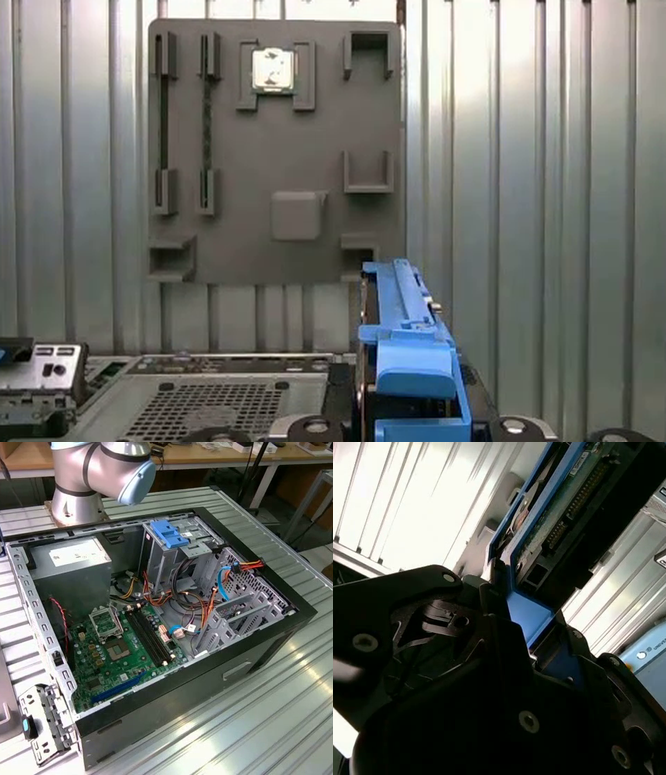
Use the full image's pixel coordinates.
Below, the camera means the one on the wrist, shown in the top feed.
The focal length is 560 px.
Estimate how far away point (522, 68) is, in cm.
47.8
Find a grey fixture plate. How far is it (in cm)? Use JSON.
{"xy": [273, 153], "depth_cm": 46.0}
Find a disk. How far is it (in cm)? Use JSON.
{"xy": [408, 356], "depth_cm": 12.8}
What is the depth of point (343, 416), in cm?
11.4
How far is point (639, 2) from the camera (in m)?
0.48
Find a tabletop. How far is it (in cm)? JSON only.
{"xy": [597, 182], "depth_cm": 48.4}
